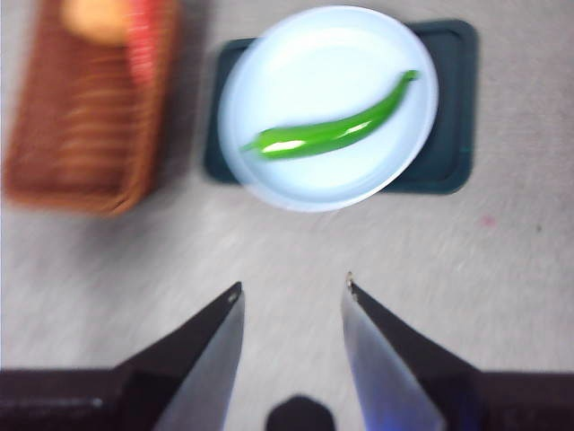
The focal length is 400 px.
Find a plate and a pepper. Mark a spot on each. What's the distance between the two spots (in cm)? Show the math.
Plate: pixel (326, 63), depth ≈ 40.7 cm
Pepper: pixel (298, 141), depth ≈ 36.9 cm
Offset in the image plane ≈ 8.9 cm
Depth offset = 40.7 − 36.9 = 3.8 cm
Distance = √(offset in the image plane² + depth offset²) = √(8.9² + 3.8²) = 9.7 cm
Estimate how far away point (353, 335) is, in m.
0.114
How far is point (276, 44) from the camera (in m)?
0.415
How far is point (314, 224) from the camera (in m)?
0.384
